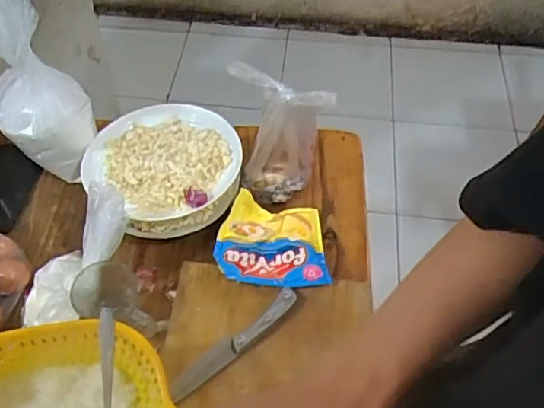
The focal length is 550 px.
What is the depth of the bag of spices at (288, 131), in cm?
69.3
